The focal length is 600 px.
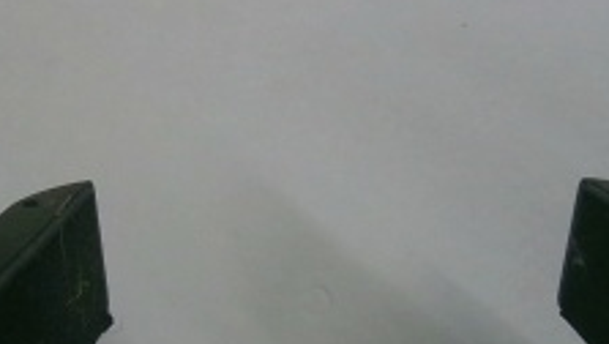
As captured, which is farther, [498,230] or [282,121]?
[282,121]

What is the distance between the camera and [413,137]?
15.7cm

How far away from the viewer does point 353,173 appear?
0.15 m

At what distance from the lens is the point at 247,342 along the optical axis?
5.31 inches

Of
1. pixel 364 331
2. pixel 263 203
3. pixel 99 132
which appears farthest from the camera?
pixel 99 132

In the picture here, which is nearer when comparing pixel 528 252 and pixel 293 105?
pixel 528 252

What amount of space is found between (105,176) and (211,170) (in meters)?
0.03

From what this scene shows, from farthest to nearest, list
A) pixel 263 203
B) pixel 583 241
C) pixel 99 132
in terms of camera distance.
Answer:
pixel 99 132 → pixel 263 203 → pixel 583 241

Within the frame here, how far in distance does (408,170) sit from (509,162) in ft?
0.08

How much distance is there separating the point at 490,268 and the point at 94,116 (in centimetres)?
12.2

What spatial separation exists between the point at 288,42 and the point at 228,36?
2.0cm

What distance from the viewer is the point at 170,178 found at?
0.16m

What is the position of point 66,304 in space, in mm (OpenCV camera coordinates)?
(-35, 20, 85)

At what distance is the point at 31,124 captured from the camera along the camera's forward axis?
18.4 cm

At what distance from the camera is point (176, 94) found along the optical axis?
17.9 cm

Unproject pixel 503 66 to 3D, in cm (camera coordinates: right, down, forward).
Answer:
(5.3, -2.8, 16.3)

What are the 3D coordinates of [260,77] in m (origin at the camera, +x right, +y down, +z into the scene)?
(-0.013, -0.027, 0.177)

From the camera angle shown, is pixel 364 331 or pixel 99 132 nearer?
pixel 364 331

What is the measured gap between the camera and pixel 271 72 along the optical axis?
17.7 centimetres

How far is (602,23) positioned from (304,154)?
8.8 centimetres

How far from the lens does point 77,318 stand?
8.9 cm

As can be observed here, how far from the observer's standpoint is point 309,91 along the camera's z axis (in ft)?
0.56

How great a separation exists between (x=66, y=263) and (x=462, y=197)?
94 millimetres
